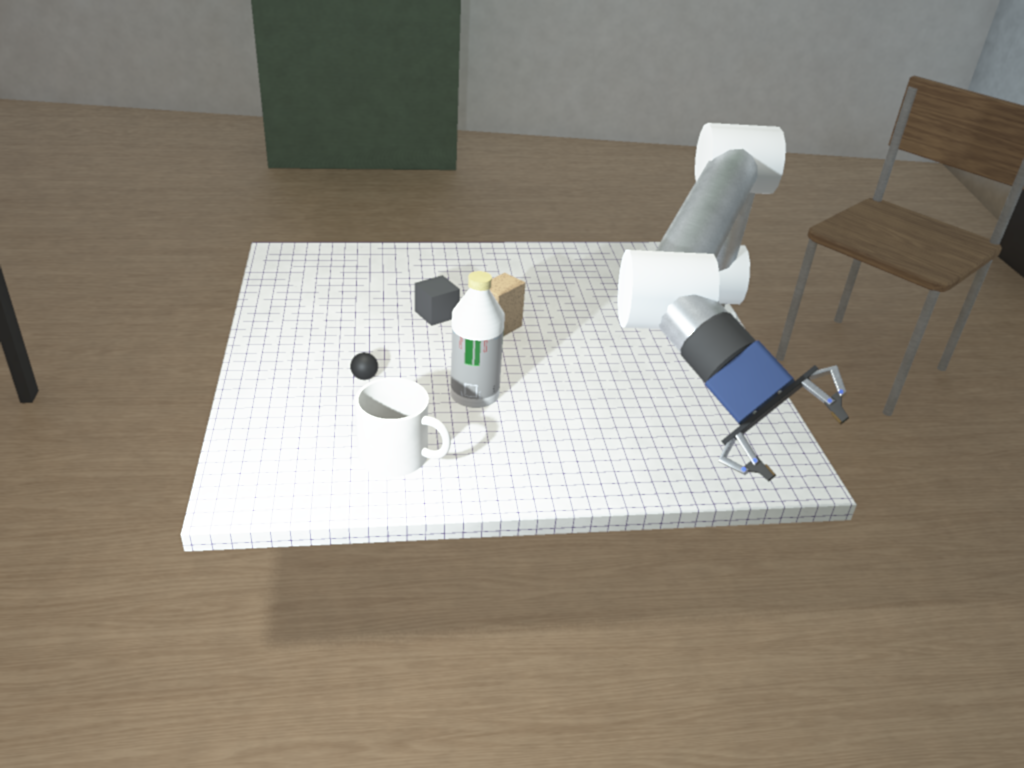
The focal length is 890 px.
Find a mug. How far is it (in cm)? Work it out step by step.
Position in the image: (396, 437)
Edge pixels: (400, 379), (405, 475)
Size in pixels = sqrt((405 - 400)^2 + (475 - 379)^2) = 96 px
Real size ≈ 12.2 cm
Distance from the camera = focal length * real size / size in pixels = 890 * 12.2 / 96 = 113.1 cm
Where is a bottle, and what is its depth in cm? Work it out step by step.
Position in the image: (477, 345)
Edge pixels: (452, 338), (502, 340)
Size in pixels = sqrt((502 - 452)^2 + (340 - 338)^2) = 50 px
Real size ≈ 6.6 cm
Distance from the camera = focal length * real size / size in pixels = 890 * 6.6 / 50 = 117.5 cm
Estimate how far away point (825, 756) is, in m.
1.740
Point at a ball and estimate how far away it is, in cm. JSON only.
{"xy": [364, 366], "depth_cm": 123.2}
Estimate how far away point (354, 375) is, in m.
1.243
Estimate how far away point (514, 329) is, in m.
1.388
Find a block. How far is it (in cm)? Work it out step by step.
Position in the image: (435, 299)
Edge pixels: (437, 277), (437, 324)
Size in pixels = 324 - 277 = 47 px
Real size ≈ 7.5 cm
Distance from the camera = focal length * real size / size in pixels = 890 * 7.5 / 47 = 142.0 cm
